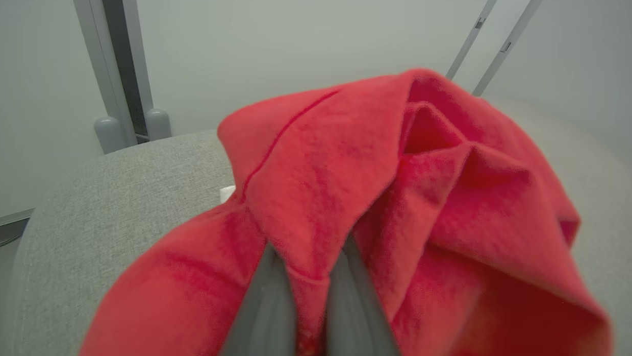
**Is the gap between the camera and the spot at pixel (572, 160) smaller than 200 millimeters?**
No.

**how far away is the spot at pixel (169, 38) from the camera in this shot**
397 millimeters.

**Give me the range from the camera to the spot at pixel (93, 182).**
199 millimeters.

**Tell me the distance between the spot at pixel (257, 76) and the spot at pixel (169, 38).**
184 millimeters.

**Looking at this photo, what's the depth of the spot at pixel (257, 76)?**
542 millimeters.

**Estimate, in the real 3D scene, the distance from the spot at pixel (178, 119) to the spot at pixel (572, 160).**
730 millimeters.

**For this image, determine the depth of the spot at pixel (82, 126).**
400 millimeters.

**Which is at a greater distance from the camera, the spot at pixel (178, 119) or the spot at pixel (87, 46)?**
The spot at pixel (178, 119).

